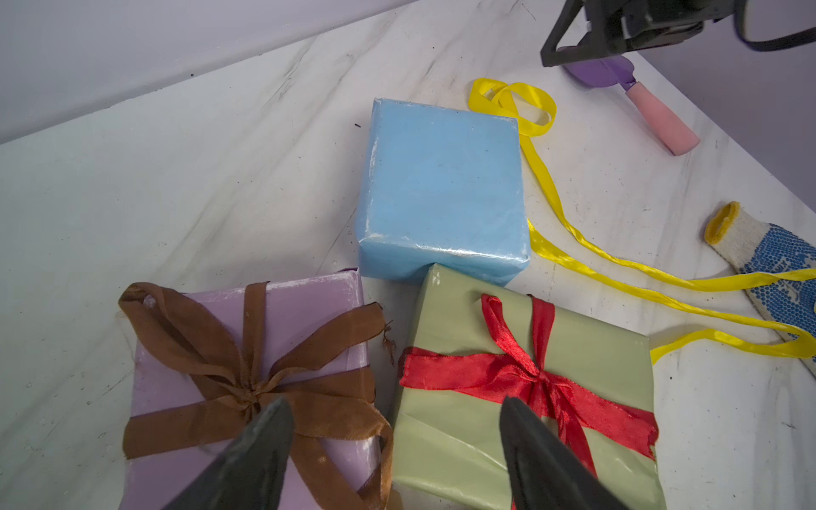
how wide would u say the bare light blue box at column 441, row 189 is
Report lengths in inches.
5.1 in.
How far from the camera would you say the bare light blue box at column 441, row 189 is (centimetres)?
22.6 cm.
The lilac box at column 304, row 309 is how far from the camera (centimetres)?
18.6 cm.
